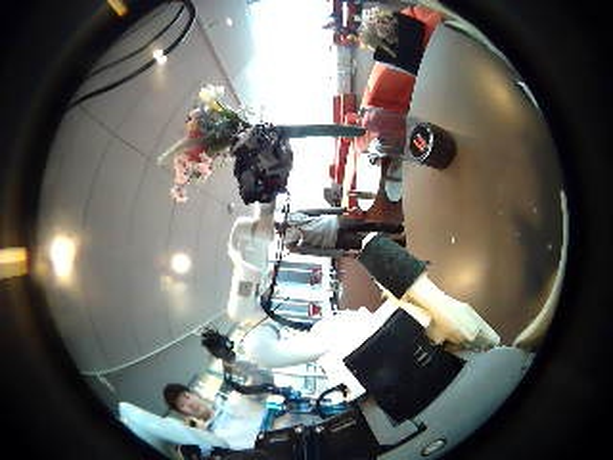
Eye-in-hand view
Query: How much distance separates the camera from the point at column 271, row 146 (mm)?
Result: 271mm from the camera.
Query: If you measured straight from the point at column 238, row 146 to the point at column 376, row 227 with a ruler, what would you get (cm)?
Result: roughly 140cm
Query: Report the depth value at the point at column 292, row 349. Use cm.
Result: 34cm or so.
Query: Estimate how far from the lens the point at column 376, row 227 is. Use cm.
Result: Approximately 134cm.
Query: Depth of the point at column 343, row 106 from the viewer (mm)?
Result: It's about 3162mm away.
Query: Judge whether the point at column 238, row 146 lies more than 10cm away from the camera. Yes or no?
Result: yes
